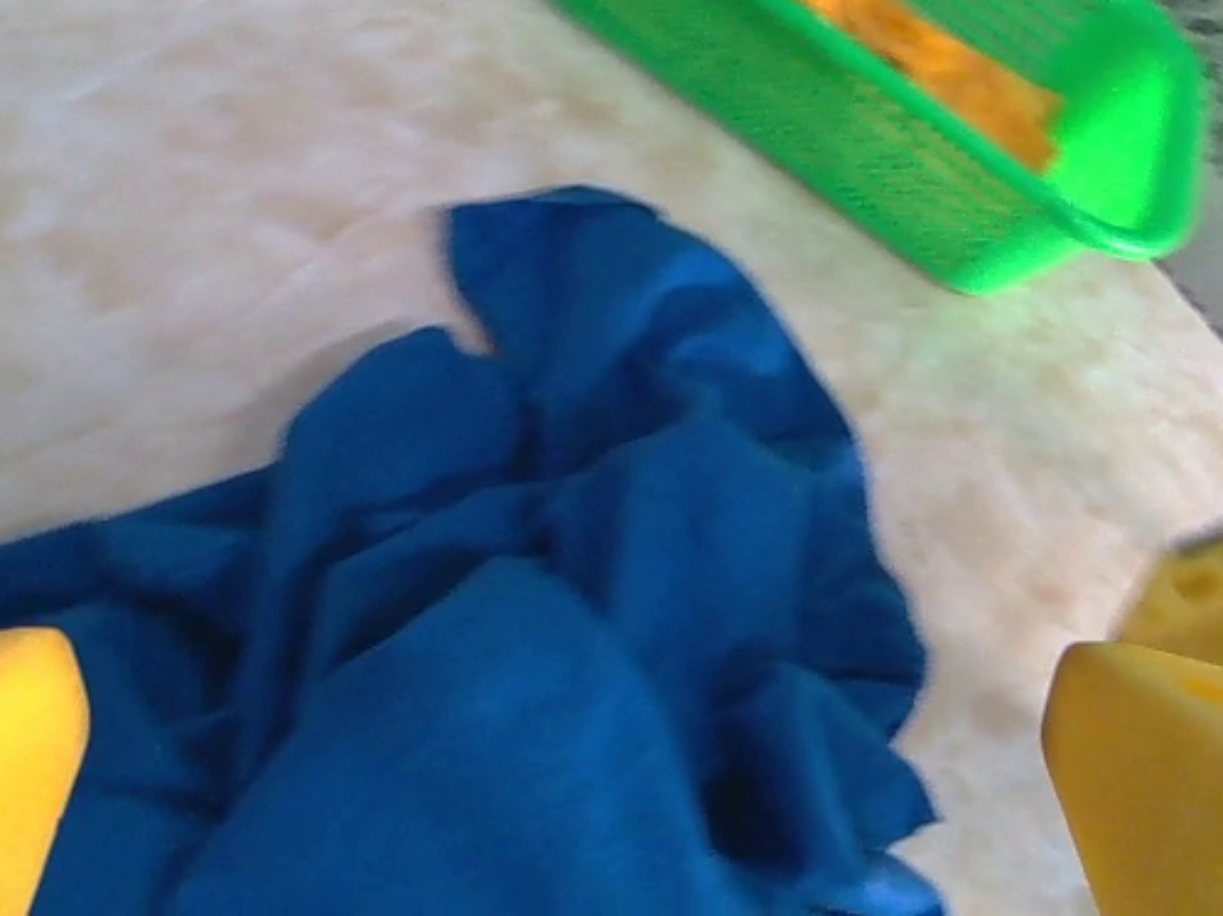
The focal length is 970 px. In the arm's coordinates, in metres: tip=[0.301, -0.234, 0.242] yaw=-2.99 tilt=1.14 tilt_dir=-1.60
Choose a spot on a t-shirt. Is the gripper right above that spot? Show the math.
T-shirt: pixel (600, 671)
Where the gripper would land: (300, 882)
Error right in the picture ≈ 0.061 m
Error up in the picture ≈ 0.046 m
Picture right, in the arm's axes = (cos(yaw), sin(yaw)) = (cos(-2.99), sin(-2.99)) = (-0.989, -0.151)
Picture up, in the arm's axes = (-sin(yaw), cos(yaw)) = (0.151, -0.989)
Move = error right × picture right + error up × picture up = 0.061 × (-0.989, -0.151) + 0.046 × (0.151, -0.989) = (-0.053, -0.055) m
New position = tip + move = (0.301, -0.234) + (-0.053, -0.055) = (0.248, -0.289) m
Length of the move = √((-0.053)² + (-0.055)²) = 0.076 m
Lined up (within 0.02 m)? 0.076 ≥ 0.02, so no
